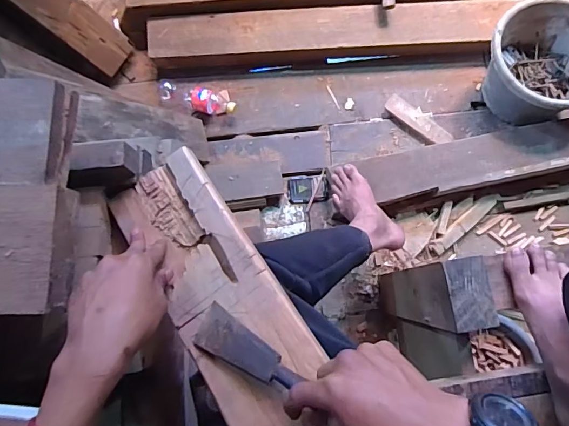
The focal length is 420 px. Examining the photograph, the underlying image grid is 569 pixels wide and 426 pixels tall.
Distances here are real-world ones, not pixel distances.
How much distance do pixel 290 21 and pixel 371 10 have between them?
216 millimetres

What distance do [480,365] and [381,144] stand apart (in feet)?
1.85

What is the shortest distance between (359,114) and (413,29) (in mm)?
260

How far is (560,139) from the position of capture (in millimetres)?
980

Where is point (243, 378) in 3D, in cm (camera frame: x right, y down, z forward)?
(-3.8, 16.4, 43.6)

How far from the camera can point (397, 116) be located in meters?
1.08

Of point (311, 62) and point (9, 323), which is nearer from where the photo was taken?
point (9, 323)

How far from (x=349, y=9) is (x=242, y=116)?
399 mm

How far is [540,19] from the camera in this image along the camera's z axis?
1003 mm

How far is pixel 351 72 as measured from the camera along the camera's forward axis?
1128 mm

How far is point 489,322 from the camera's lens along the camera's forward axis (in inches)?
20.57

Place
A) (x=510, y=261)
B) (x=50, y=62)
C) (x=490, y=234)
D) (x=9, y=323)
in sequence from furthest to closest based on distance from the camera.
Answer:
(x=490, y=234) > (x=50, y=62) > (x=510, y=261) > (x=9, y=323)

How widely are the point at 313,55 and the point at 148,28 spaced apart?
1.391 feet

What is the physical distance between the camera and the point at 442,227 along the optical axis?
103.7cm

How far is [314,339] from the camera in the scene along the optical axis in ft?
1.44

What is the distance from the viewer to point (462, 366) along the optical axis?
57.0 cm

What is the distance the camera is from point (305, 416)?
1.361ft

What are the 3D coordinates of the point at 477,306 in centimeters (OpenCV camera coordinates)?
(24.6, 11.7, 52.6)

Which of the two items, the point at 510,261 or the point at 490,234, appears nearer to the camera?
the point at 510,261

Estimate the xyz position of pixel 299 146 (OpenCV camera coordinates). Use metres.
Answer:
(0.042, -0.179, 1.099)

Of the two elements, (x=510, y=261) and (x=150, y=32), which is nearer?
(x=510, y=261)

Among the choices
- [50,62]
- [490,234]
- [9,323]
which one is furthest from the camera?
[490,234]

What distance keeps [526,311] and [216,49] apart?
90.9cm
